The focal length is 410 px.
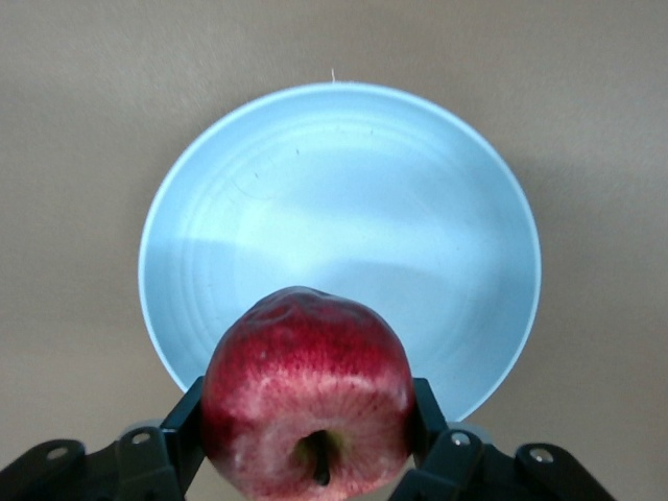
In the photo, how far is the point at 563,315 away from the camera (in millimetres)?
238

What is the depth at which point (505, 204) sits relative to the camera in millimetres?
197

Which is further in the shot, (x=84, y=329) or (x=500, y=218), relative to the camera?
(x=84, y=329)

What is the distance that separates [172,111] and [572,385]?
281 millimetres

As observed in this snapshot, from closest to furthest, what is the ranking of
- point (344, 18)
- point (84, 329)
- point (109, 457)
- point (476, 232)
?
point (109, 457), point (344, 18), point (476, 232), point (84, 329)

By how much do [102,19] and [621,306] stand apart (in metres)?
0.315

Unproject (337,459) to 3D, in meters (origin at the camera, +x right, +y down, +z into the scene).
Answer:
(0.000, 0.063, 0.124)

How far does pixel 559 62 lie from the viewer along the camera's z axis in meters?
0.197

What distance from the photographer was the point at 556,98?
202 mm

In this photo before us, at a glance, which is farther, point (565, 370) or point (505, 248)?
point (565, 370)

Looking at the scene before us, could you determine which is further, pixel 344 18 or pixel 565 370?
pixel 565 370

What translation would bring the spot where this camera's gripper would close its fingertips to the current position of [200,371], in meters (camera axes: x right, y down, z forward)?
(-0.065, 0.001, 0.057)

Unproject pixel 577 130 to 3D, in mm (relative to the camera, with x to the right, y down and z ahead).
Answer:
(124, -64, 207)

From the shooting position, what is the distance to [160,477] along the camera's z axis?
0.087 metres

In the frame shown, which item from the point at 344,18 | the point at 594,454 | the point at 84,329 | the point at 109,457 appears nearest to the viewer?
the point at 109,457

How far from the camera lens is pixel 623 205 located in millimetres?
219

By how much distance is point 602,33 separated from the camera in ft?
0.637

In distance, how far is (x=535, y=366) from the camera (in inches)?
9.74

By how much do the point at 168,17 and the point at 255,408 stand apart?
0.180 metres

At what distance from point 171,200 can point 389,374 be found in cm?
13.0

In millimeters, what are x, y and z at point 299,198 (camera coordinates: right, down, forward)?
(-20, -29, 209)

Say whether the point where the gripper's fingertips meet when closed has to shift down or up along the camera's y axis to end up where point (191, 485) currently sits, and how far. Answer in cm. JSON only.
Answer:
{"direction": "down", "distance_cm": 9.1}

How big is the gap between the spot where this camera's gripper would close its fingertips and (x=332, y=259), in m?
0.081

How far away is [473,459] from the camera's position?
10.1 centimetres

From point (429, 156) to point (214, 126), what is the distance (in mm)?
101

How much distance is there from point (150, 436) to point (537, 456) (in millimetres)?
102

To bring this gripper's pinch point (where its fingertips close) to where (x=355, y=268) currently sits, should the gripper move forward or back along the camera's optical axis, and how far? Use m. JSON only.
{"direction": "forward", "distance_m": 0.056}
